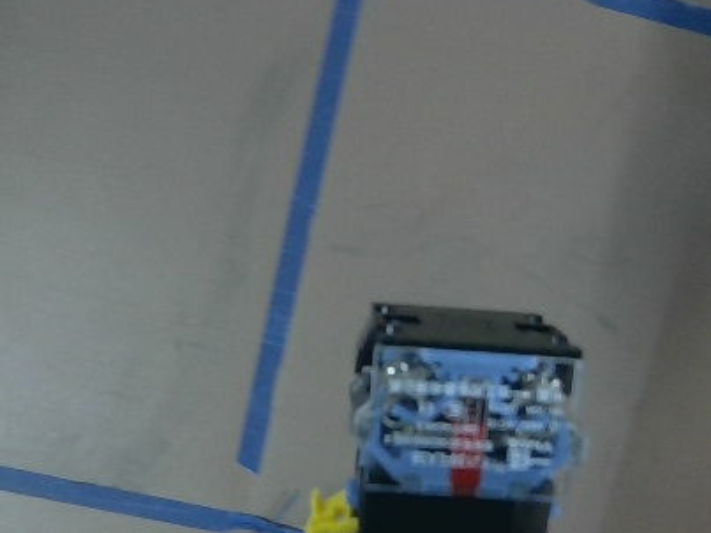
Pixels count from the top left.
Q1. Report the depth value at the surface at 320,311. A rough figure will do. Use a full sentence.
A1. The image puts the surface at 320,311 at a depth of 0.32 metres.

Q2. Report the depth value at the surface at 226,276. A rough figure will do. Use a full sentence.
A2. The image puts the surface at 226,276 at a depth of 0.32 metres.

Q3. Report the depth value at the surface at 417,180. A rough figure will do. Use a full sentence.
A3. The image puts the surface at 417,180 at a depth of 0.32 metres.

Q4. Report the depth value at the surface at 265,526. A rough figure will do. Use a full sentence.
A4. The image puts the surface at 265,526 at a depth of 0.33 metres.

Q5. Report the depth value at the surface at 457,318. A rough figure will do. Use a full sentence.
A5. The image puts the surface at 457,318 at a depth of 0.15 metres.

